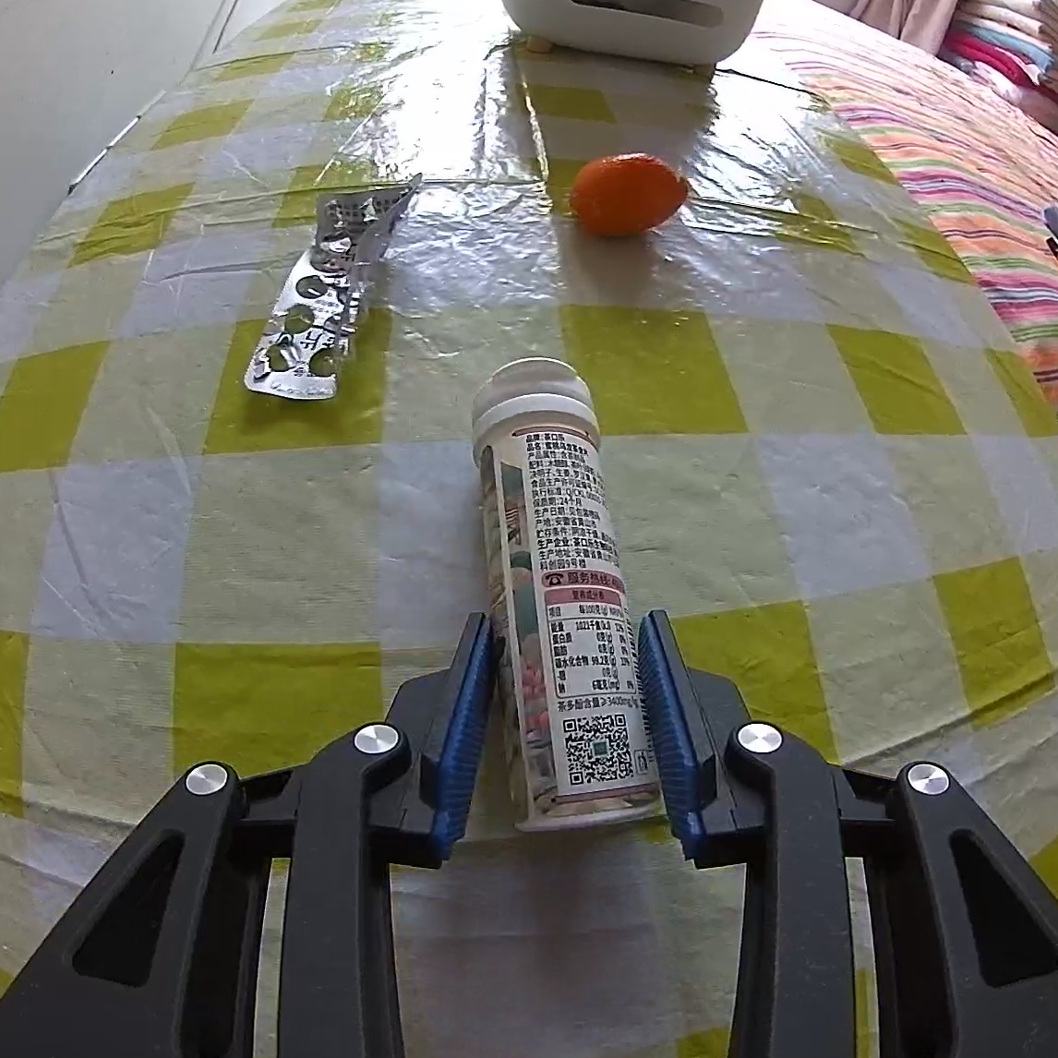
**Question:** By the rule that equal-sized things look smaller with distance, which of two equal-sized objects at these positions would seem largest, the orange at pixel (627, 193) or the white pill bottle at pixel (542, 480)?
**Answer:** The white pill bottle

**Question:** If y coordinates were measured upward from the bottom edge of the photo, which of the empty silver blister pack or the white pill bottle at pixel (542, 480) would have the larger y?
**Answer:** The empty silver blister pack

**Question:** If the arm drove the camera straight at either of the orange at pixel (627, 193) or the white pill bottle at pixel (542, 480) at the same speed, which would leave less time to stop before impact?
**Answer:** The white pill bottle

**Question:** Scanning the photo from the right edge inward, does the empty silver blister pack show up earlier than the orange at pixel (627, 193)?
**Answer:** No

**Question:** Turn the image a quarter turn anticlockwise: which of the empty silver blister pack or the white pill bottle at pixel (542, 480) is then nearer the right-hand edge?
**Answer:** The white pill bottle

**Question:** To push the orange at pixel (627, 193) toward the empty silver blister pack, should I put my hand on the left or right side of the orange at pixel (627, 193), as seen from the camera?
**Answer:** Right

